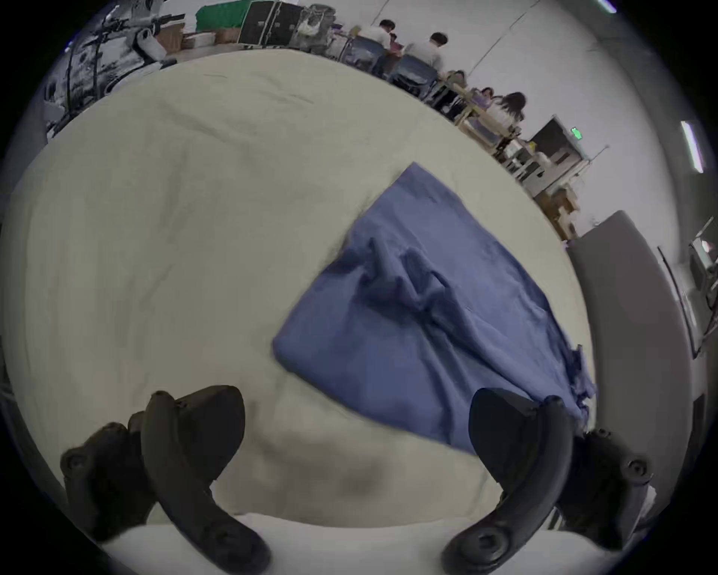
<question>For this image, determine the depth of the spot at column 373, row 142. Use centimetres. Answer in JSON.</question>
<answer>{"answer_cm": 29.5}</answer>
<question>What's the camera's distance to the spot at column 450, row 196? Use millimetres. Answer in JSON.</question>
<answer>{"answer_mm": 291}</answer>
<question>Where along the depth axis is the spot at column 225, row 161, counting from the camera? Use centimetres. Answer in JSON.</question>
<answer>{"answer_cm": 17.6}</answer>
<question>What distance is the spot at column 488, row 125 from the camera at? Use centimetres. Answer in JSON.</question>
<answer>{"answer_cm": 157.9}</answer>
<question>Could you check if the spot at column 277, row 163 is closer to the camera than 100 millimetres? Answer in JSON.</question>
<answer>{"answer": false}</answer>
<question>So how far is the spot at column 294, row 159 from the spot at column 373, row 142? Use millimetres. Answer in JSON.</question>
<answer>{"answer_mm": 159}</answer>
